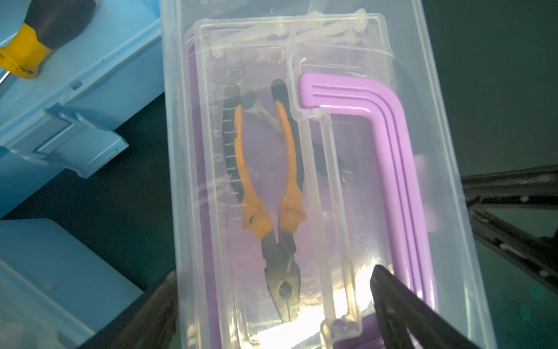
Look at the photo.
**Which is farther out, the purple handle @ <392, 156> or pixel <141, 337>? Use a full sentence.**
Comparing the purple handle @ <392, 156> with pixel <141, 337>, the object at greater depth is the purple handle @ <392, 156>.

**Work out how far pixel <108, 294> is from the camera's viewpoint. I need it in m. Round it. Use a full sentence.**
Pixel <108, 294> sits 0.15 metres from the camera.

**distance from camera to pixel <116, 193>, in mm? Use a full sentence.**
The range from the camera to pixel <116, 193> is 191 millimetres.

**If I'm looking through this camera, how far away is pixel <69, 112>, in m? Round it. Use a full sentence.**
From where the picture was taken, pixel <69, 112> is about 0.14 metres away.

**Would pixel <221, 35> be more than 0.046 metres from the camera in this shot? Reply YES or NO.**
YES

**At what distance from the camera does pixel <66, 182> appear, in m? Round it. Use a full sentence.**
Looking through the camera, pixel <66, 182> is about 0.19 metres away.

